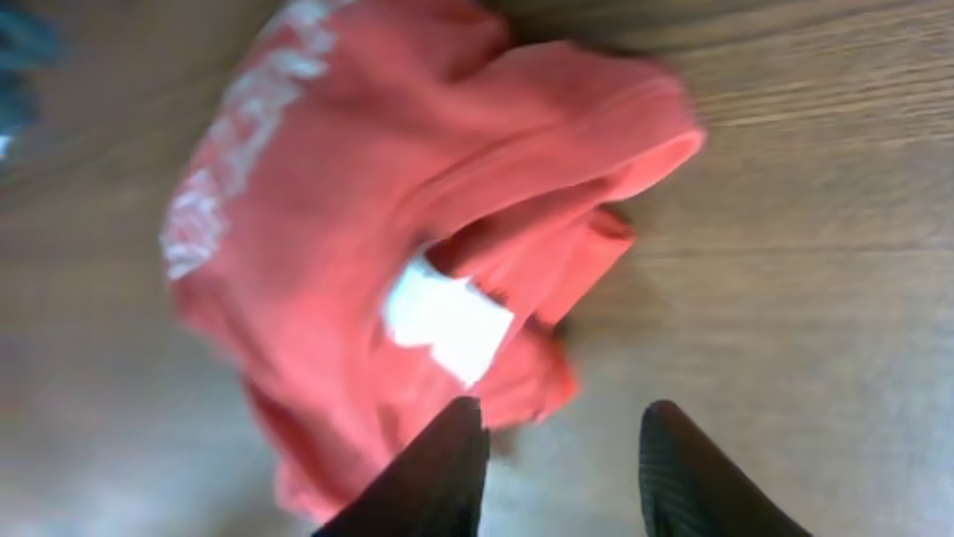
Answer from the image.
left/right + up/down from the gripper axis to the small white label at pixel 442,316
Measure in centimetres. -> 4 cm to the left, 5 cm down
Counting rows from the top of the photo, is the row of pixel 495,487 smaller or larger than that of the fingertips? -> larger
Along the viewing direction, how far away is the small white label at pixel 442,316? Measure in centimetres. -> 21 cm
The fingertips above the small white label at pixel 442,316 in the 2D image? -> no
